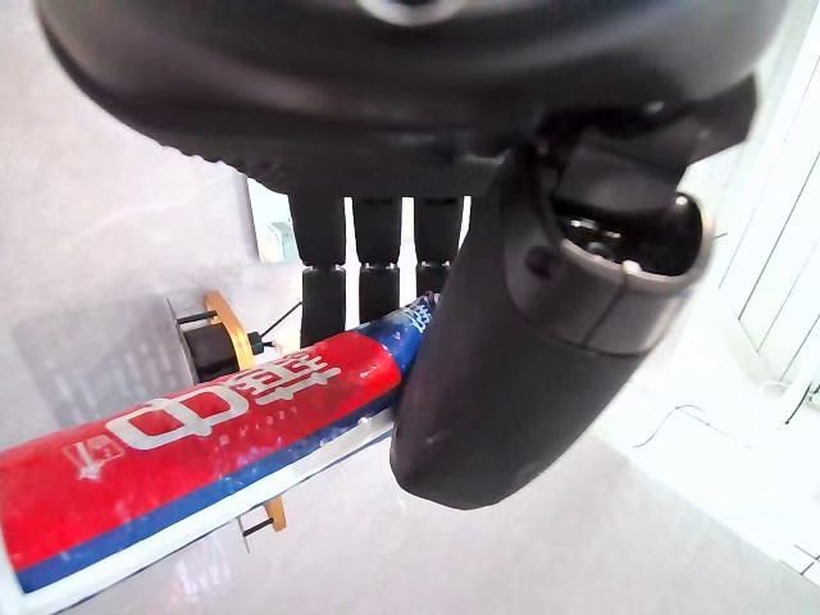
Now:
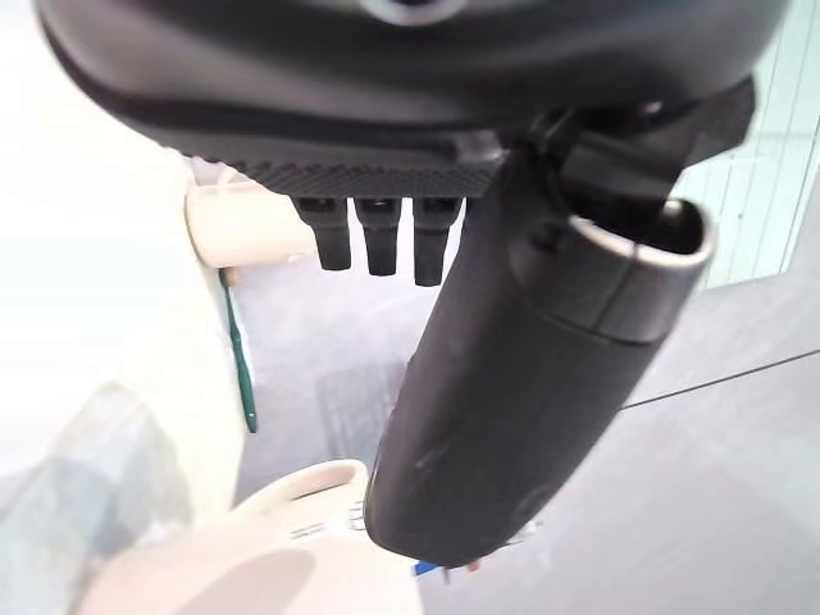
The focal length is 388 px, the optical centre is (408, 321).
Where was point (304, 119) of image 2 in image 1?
on the gripper
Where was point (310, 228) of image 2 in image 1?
moved
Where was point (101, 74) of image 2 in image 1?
on the gripper
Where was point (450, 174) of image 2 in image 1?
on the gripper
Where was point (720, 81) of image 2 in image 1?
on the gripper
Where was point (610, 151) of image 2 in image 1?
on the gripper
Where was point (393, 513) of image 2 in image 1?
on the gripper
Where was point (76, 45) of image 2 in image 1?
on the gripper
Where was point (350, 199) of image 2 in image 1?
on the gripper
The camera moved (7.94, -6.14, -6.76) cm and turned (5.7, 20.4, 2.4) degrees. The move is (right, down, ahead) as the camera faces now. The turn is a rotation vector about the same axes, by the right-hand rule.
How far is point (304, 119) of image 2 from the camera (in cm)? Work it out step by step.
Match in image 1: it moves with the camera, so can't triangulate
Depth by eye ≈ 4.8 cm
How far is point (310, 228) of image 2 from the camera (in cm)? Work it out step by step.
Match in image 1: it moved, so can't triangulate
Depth by eye ≈ 5.6 cm
